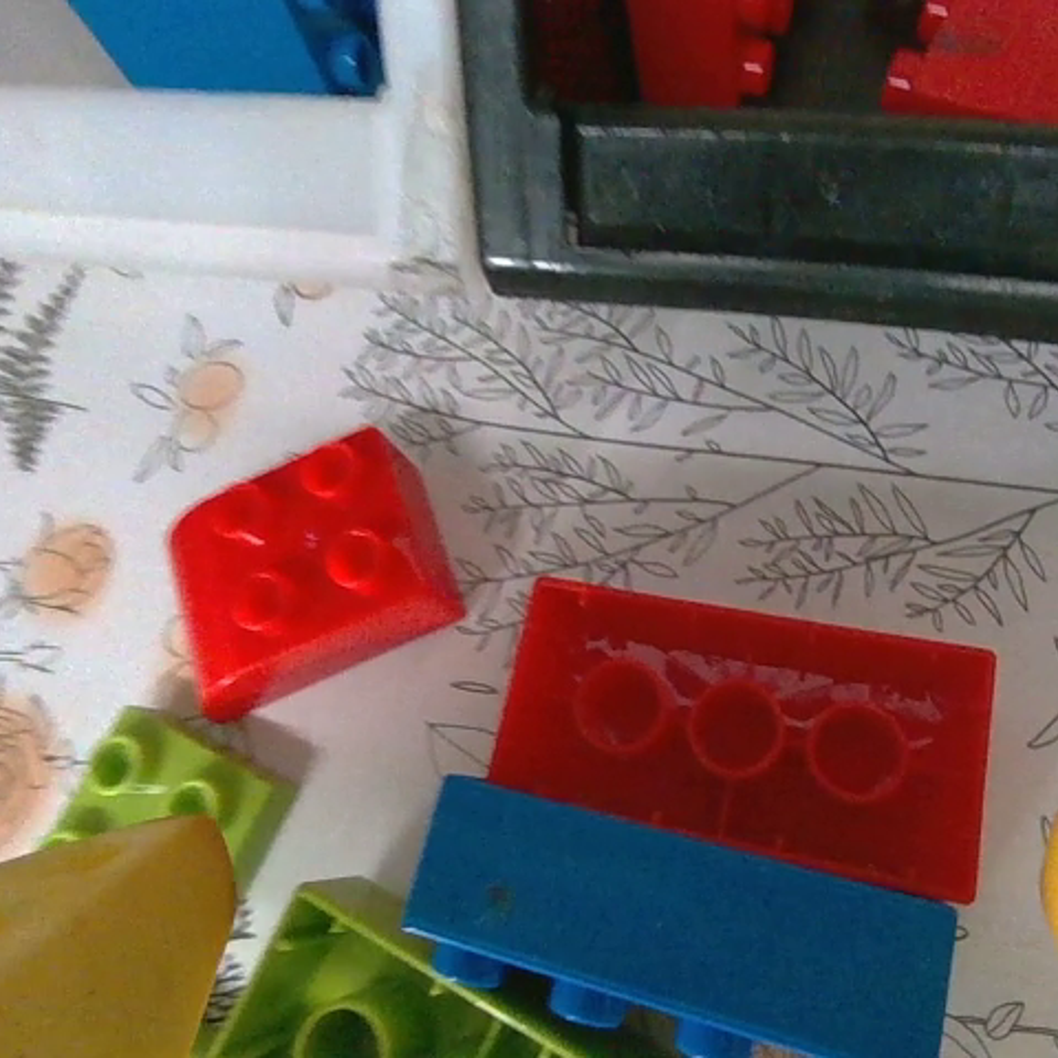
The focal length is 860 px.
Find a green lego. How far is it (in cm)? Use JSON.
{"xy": [344, 986], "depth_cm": 12.4}
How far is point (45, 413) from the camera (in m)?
0.18
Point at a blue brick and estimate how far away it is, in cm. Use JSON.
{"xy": [746, 946], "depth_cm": 9.7}
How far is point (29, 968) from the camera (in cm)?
6.4
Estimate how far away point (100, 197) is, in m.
0.15
